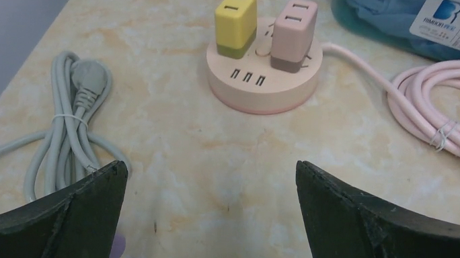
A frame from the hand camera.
Query: If the gripper closed right now aiming at the white power strip socket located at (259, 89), on which side of the white power strip socket, from the camera's view, would the gripper close, left or right?
A. right
B. left
Result: B.
Query: If the photo is revealed on screen with a downward wipe, which of the yellow plug or the white power strip socket shows up first?
A. the yellow plug
B. the white power strip socket
Result: A.
